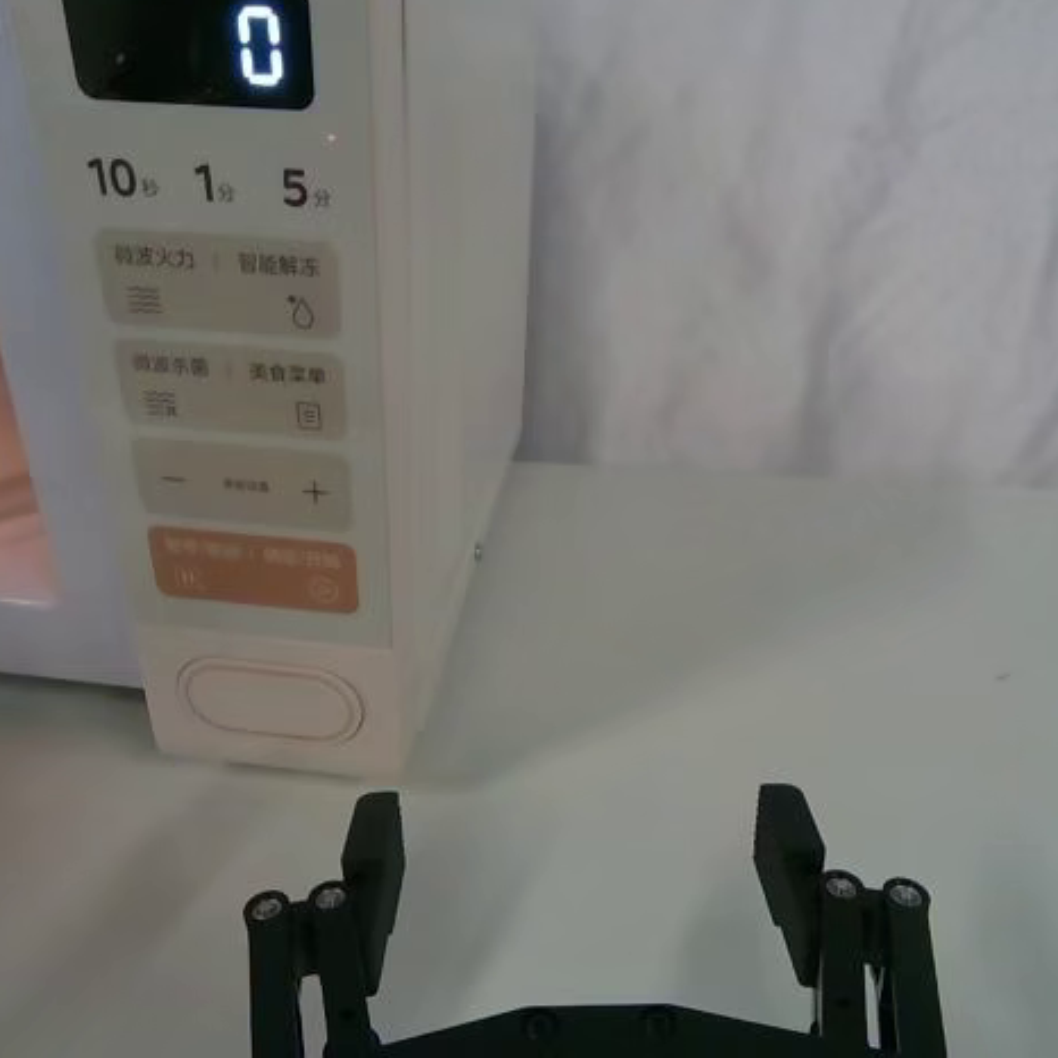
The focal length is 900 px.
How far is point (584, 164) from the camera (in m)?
0.516
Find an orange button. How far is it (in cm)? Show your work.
Location: (262, 571)
Endpoints: (153, 561), (358, 580)
Span in pixels = sqrt((358 - 153)^2 + (580 - 561)^2) = 206 px
Physical span: about 5.8 cm
Depth = focal length * physical span / span in pixels = 900 * 5.8 / 206 = 25.3 cm
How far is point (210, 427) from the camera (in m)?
0.226
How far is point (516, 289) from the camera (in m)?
0.433
